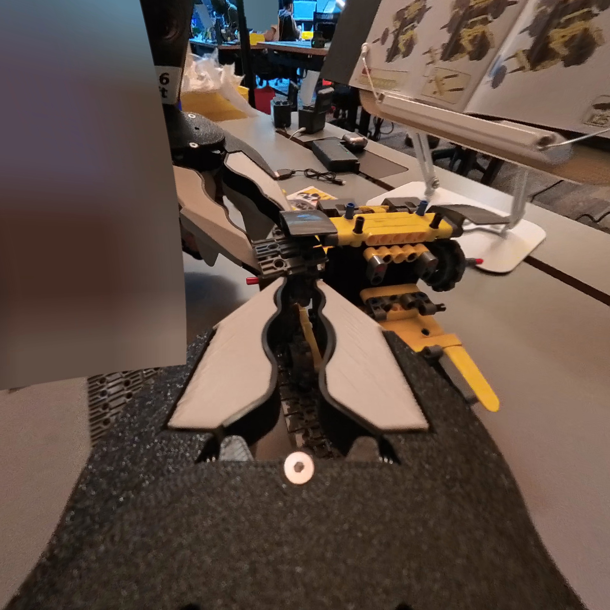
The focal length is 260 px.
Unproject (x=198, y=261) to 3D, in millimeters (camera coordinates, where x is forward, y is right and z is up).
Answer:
(316, -131, 53)

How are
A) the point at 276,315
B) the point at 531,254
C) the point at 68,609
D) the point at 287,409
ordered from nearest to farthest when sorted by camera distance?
the point at 68,609 → the point at 276,315 → the point at 287,409 → the point at 531,254

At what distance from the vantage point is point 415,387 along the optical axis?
2.90 inches

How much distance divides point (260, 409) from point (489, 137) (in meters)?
0.303

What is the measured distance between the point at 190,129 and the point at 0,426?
26.0cm

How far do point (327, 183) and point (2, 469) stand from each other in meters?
0.514

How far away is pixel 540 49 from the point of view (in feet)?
0.656

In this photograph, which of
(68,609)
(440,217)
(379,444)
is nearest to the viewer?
(68,609)

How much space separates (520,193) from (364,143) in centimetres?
39.7

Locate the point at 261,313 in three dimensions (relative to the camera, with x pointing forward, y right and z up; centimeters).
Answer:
(10.4, -1.7, -0.3)

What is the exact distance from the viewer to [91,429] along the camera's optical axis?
180 millimetres

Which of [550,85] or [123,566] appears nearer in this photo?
[123,566]

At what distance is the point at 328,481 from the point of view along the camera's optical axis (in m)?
0.050

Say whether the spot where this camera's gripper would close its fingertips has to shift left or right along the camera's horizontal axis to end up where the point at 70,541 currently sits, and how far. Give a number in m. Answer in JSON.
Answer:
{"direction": "left", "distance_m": 0.042}

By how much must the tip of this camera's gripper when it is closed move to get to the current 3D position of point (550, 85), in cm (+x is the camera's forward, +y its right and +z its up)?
(4.7, 19.1, 15.6)

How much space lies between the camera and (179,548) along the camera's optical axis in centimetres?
4.2

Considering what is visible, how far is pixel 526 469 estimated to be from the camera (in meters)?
0.175

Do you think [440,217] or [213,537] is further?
[440,217]

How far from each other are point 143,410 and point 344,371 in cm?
5.6

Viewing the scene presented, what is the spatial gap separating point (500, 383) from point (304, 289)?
19.6 cm

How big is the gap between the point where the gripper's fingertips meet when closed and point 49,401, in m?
0.222

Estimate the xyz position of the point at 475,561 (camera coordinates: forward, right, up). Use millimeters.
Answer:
(41, 27, -41)

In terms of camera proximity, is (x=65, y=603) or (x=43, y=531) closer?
(x=65, y=603)

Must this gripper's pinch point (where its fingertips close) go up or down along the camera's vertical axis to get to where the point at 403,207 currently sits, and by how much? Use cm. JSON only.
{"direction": "up", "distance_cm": 4.9}

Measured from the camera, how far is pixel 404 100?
0.286 meters

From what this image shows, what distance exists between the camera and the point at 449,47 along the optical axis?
25.4 centimetres

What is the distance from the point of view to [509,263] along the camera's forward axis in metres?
0.321
